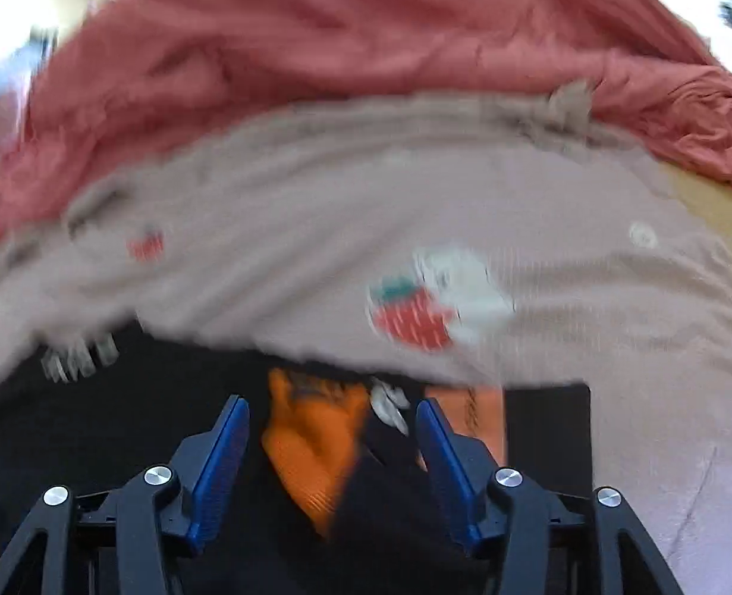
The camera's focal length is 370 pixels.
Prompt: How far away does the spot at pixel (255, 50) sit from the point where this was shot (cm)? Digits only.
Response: 39.5

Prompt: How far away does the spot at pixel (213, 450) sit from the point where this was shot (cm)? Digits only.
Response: 8.4

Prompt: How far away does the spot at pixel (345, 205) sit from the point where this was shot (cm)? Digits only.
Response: 33.2

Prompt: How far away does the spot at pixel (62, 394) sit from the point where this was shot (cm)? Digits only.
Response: 21.8

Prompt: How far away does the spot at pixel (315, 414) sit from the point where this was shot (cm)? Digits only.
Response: 17.6

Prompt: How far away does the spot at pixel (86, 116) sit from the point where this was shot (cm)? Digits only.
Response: 39.1

